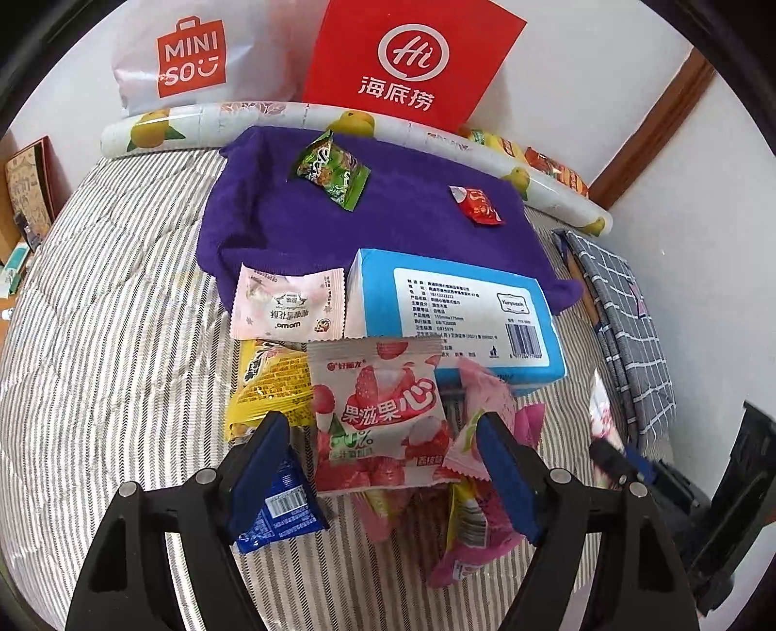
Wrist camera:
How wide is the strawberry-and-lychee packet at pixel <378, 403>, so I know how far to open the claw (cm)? I'd say 5.6 cm.
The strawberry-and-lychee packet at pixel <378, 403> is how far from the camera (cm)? About 12.7 cm from the camera.
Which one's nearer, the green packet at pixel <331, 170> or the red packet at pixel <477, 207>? That's the green packet.
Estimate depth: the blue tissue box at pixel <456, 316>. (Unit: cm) It's about 17.6 cm away.
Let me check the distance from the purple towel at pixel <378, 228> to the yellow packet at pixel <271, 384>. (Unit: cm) 18.8 cm
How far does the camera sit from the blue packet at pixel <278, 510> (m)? Estimated at 0.135 m.
